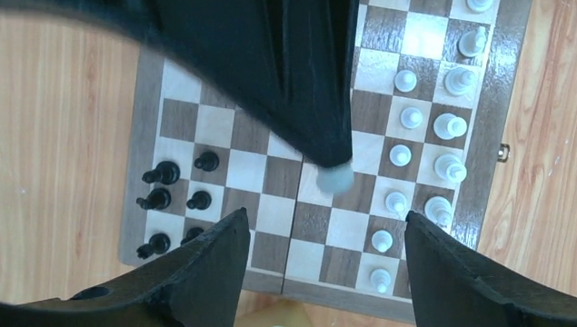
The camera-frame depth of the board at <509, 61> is 270 millimetres.
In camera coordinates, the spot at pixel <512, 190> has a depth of 299 millimetres.
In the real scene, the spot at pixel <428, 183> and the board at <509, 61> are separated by 106 millimetres, point to point.
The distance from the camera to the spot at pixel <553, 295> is 70 millimetres.
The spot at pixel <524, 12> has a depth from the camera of 266 millimetres.
